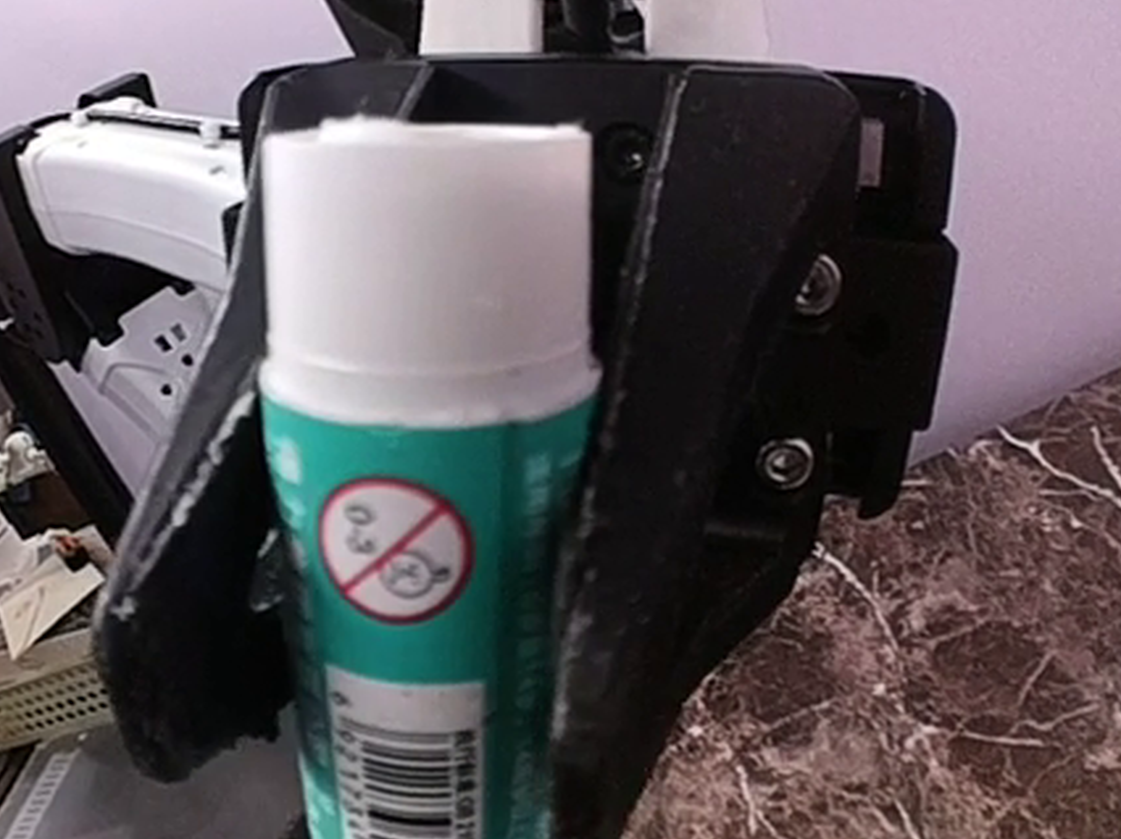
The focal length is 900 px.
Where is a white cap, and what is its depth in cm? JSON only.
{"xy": [430, 245], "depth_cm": 5.1}
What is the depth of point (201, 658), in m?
0.060
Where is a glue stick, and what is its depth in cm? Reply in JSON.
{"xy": [430, 374], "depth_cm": 5.2}
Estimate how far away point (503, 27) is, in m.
0.127
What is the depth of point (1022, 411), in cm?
58.0
